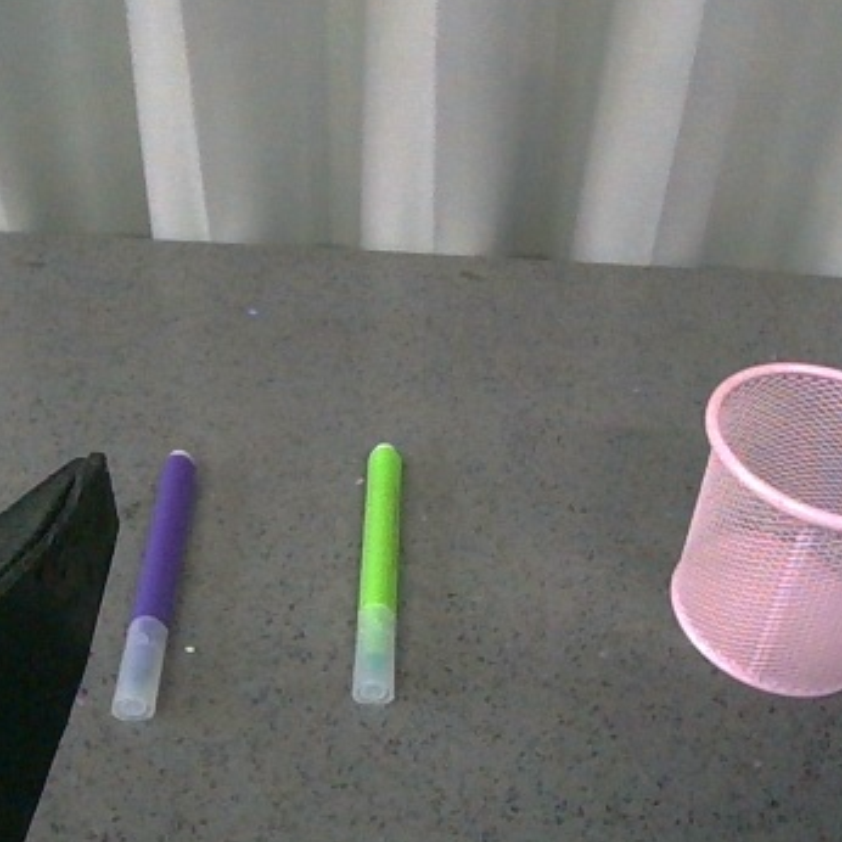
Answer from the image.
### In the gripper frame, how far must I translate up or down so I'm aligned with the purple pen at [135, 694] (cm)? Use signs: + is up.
-23.6

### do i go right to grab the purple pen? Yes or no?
no

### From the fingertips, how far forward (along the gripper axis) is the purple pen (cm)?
15.7

